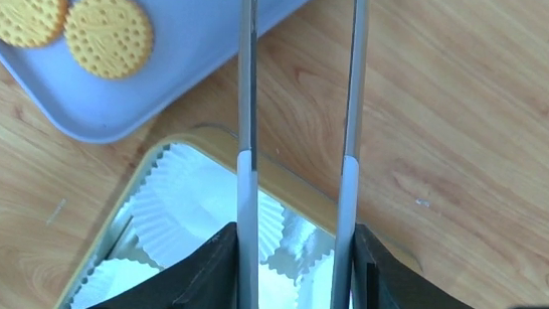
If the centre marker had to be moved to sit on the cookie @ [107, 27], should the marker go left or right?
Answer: left
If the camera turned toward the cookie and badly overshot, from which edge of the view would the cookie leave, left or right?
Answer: right
